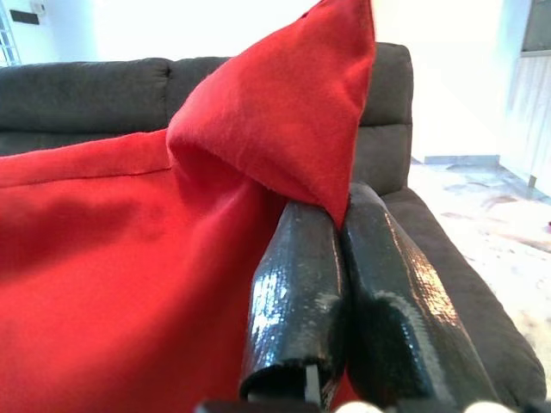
Which of point (325, 83) and point (14, 277) is the camera farther from?
Answer: point (14, 277)
How far does point (63, 272) sit from point (420, 236) (m)? No need to be exact. Number only.
Answer: 0.76
What's the as-the-crow-flies distance from point (338, 127) to point (437, 227) (m)? No need to be exact. Number only.
Answer: 0.83
